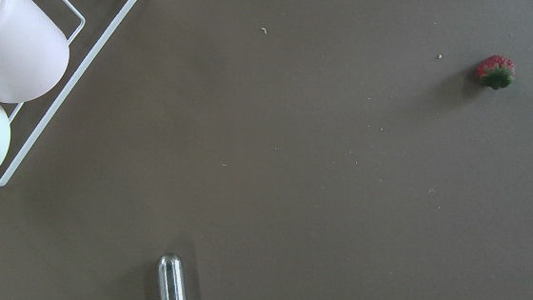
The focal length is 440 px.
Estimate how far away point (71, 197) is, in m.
0.406
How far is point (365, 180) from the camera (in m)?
0.420
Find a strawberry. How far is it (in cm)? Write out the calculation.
Pixel: (496, 71)
Opposite edges: (495, 55), (495, 89)
Apparent span = 89 - 55 = 34 px
Real span ≈ 3.2 cm
Depth = focal length · real span / apparent span = 440 · 3.2 / 34 = 41.4 cm
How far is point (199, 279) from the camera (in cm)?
39.9
